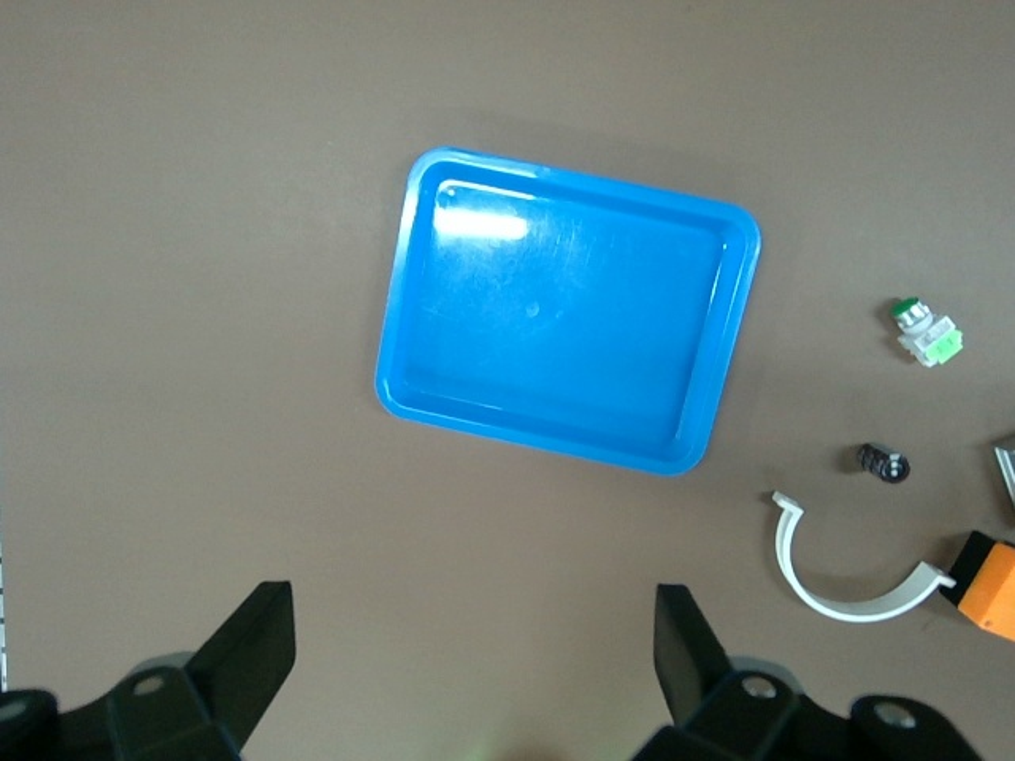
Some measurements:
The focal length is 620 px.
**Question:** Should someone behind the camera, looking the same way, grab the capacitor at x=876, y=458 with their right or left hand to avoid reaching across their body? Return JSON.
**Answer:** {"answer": "right"}

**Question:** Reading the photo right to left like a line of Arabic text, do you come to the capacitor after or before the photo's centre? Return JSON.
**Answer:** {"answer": "before"}

